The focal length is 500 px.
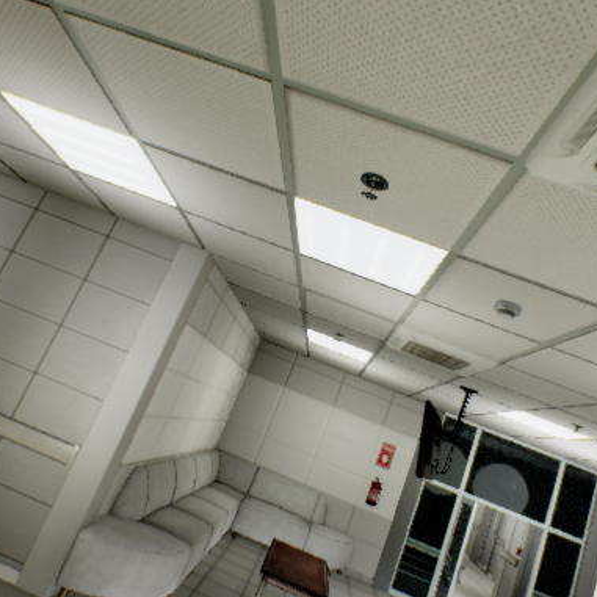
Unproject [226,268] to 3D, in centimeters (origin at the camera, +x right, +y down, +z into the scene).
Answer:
(-76, -32, 536)

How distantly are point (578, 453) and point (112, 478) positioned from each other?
704cm

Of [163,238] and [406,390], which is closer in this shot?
[163,238]

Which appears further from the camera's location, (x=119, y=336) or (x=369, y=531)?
(x=369, y=531)

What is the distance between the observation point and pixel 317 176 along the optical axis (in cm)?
260

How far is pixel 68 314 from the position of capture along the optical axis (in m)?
4.91

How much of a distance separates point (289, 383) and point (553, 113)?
8.43 m

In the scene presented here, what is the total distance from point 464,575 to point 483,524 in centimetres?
401

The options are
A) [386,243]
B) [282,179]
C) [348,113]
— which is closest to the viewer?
[348,113]

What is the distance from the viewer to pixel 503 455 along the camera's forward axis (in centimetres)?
920

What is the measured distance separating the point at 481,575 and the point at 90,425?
1413 centimetres

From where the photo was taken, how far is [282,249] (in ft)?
13.1

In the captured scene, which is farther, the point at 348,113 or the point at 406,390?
the point at 406,390

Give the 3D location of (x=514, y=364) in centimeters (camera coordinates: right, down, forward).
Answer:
(196, 59, 447)

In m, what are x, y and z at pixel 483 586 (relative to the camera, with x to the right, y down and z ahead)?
(4.81, 7.48, 12.86)

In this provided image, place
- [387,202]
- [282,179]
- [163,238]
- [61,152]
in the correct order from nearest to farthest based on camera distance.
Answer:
[387,202] < [282,179] < [61,152] < [163,238]

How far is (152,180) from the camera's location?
12.0 ft

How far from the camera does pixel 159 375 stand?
4.90m

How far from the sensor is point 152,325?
15.8ft

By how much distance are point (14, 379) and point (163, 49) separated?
12.6ft

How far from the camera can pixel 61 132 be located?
11.4 feet

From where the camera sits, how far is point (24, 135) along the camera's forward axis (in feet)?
12.6

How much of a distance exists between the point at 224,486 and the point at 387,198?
7.46m
